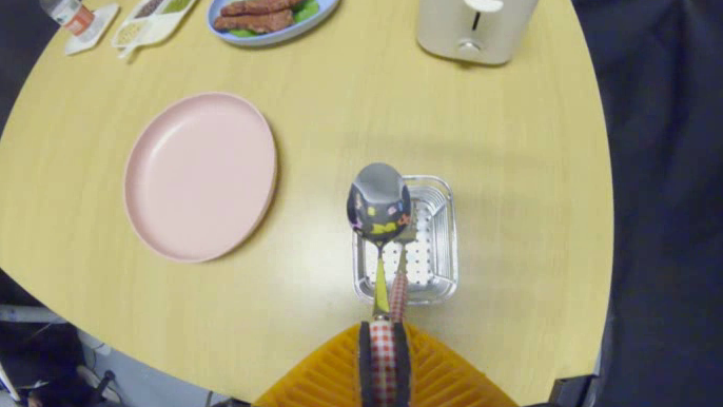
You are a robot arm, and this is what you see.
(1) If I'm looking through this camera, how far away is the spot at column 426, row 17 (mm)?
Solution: 312
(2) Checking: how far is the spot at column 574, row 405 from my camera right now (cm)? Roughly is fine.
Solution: 25
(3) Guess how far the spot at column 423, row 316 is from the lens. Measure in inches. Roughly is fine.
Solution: 12
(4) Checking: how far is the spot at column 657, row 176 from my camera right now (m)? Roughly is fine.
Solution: 0.59
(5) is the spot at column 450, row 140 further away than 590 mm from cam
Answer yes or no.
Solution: no
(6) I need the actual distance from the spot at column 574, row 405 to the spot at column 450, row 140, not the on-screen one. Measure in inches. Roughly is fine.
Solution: 15
